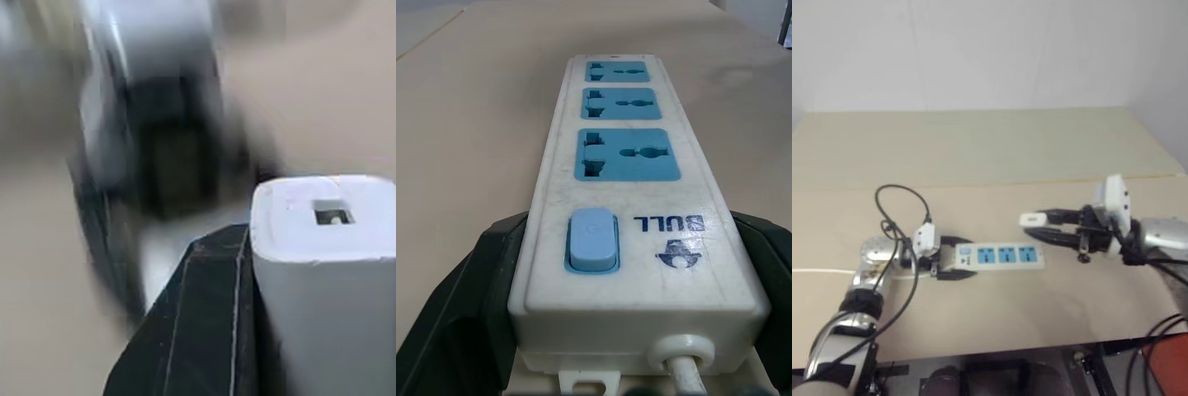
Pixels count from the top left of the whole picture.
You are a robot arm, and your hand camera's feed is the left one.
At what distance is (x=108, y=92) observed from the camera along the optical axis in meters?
0.251

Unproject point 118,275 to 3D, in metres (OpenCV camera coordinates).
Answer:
(-0.029, 0.029, 0.255)

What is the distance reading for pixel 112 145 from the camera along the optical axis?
0.261 meters

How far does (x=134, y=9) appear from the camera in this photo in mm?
240

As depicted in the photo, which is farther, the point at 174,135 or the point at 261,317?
the point at 174,135

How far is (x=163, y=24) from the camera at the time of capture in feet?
0.788

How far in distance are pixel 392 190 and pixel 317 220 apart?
1.4 cm

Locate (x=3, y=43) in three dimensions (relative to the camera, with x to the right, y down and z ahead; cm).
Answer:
(-9.5, -7.7, 33.8)

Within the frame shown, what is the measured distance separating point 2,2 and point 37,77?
0.135 feet

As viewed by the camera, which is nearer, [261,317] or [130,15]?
[261,317]

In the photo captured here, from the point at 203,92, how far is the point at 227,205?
50 mm

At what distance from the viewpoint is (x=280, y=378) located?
0.250 feet

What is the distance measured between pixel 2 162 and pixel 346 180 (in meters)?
0.291

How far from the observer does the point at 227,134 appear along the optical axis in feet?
0.896

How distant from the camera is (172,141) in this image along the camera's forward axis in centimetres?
26.1

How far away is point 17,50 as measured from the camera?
0.340 metres

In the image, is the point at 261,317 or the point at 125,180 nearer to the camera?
the point at 261,317

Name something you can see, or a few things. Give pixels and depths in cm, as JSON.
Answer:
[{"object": "charger", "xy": [340, 335], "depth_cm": 7.3}]
